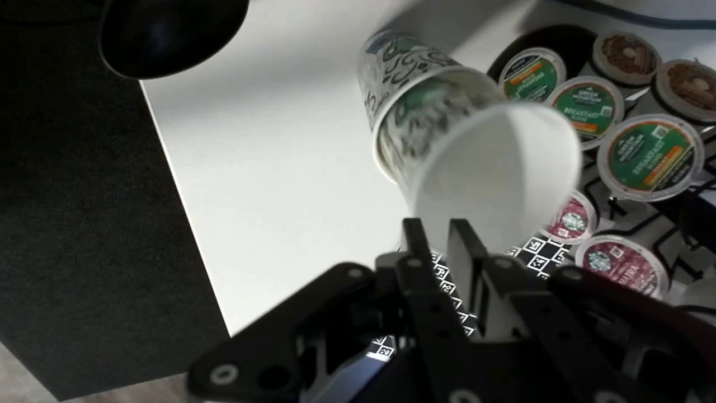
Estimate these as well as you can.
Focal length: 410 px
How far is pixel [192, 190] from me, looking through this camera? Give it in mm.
about 374 millimetres

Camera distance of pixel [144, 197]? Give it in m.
about 1.410 metres

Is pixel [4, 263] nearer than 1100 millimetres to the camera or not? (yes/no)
no

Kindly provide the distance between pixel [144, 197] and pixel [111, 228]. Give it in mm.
about 179 millimetres

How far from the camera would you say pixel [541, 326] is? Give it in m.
about 0.091 metres

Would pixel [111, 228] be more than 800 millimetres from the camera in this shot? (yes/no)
yes

